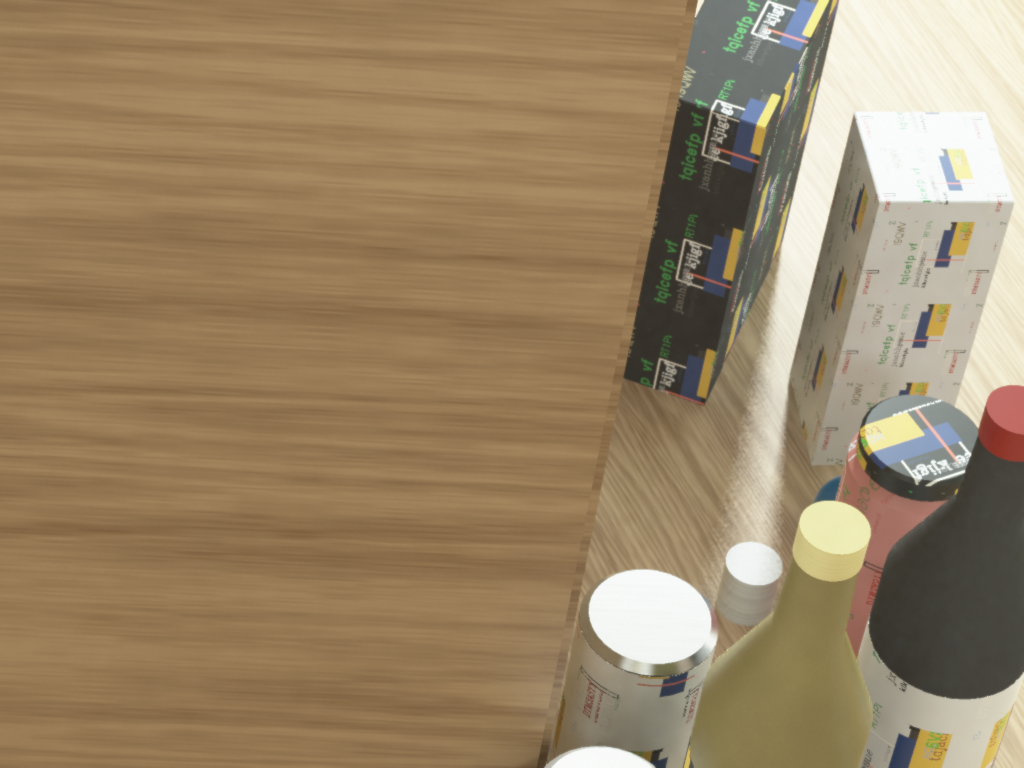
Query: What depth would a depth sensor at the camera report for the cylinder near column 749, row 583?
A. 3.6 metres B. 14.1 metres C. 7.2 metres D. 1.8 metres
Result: D
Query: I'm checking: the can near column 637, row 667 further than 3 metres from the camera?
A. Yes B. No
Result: B
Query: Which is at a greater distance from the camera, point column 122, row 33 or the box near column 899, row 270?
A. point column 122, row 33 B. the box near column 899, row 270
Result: B
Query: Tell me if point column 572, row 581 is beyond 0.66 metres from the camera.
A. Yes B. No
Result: A
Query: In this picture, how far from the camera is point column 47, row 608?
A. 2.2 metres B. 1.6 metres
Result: B
